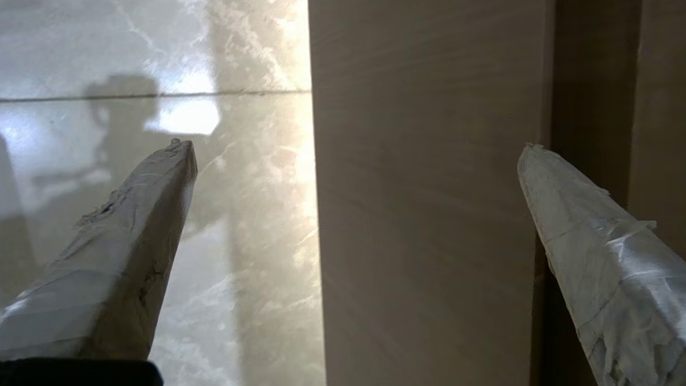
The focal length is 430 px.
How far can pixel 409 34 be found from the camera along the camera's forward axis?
8.52 inches

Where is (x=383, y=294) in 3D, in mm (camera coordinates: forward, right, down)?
(281, 25, 66)

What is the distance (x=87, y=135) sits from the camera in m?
0.503

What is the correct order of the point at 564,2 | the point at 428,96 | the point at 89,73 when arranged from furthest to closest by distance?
the point at 89,73 → the point at 428,96 → the point at 564,2

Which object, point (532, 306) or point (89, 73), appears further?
point (89, 73)

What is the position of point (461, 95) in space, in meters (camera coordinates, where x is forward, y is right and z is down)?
(0.185, 0.050, -0.042)

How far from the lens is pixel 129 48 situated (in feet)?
1.656

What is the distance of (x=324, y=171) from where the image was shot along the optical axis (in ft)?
1.197

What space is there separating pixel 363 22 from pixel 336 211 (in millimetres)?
147

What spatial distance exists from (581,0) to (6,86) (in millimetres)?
569

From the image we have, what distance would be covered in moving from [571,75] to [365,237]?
178 mm

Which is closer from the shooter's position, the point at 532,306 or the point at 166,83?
the point at 532,306

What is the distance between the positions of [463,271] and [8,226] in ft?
1.764

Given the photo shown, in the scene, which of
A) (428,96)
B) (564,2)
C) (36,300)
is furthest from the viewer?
(428,96)

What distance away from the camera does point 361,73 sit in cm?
27.4

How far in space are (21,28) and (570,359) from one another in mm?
594

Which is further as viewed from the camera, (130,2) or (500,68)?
(130,2)

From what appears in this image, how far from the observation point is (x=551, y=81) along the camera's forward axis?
5.93 inches

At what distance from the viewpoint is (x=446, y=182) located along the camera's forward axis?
20.1cm

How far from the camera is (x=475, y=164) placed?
181 mm

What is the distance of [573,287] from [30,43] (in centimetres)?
58.5

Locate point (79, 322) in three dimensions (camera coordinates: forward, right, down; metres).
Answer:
(0.065, -0.041, 0.020)

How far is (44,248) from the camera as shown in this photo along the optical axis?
1.657ft
